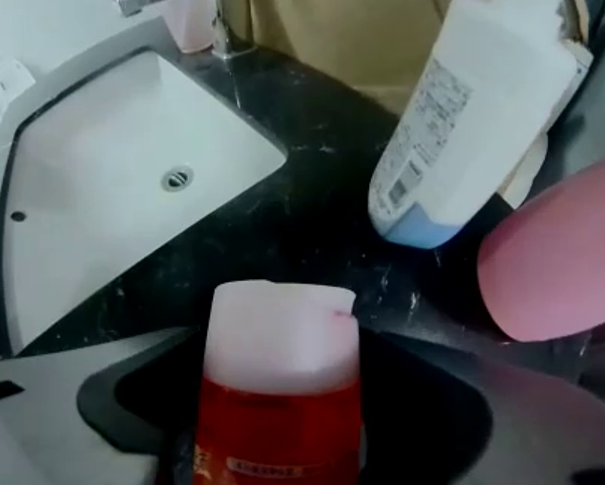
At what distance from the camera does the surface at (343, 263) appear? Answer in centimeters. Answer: About 13.4 cm
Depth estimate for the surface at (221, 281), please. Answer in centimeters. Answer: About 12.6 cm
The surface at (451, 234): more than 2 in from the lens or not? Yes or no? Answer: Yes
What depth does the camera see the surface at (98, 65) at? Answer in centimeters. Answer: About 25.3 cm
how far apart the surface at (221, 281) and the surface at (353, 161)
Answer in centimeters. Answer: About 12.7 cm
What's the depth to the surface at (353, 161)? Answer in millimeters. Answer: About 165 mm
